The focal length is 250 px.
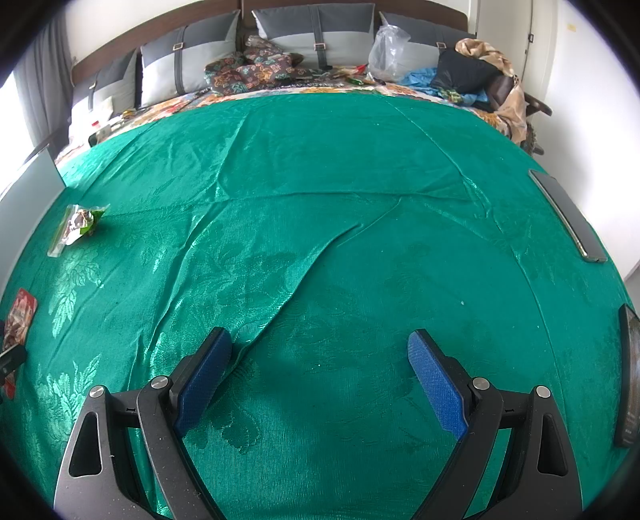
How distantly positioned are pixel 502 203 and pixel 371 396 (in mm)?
215

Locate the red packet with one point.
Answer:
(18, 320)

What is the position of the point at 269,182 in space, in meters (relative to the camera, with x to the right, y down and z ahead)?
(-0.039, -0.069, 0.198)

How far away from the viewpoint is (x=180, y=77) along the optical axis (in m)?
0.793

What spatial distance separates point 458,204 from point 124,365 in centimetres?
26.7

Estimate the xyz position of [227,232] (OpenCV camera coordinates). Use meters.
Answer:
(-0.061, -0.022, 0.162)

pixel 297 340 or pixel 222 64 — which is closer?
pixel 297 340

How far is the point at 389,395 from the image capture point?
98 mm

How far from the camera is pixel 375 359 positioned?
0.359 feet

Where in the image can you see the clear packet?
(78, 226)

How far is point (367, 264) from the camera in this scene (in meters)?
0.144

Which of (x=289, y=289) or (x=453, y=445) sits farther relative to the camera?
(x=289, y=289)

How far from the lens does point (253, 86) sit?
0.705m

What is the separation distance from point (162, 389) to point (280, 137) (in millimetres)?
270

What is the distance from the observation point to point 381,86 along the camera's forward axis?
0.755m

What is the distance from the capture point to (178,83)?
0.810 meters

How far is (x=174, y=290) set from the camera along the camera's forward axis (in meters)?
0.134

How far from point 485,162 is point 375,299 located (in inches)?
10.12

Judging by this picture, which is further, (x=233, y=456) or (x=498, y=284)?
(x=498, y=284)
